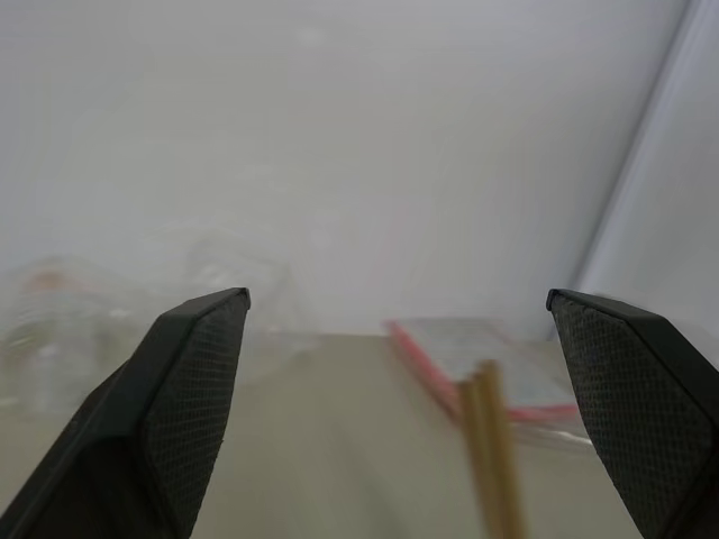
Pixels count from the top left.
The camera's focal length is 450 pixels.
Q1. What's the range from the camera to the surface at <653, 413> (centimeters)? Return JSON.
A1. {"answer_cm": 6.8}

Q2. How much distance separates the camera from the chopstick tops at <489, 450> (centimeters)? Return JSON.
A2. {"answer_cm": 16.7}

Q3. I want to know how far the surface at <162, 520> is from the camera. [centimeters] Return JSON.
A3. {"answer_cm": 6.4}

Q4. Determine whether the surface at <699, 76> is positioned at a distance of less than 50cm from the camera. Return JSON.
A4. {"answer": false}

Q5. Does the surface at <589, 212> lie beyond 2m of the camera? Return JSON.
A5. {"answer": false}

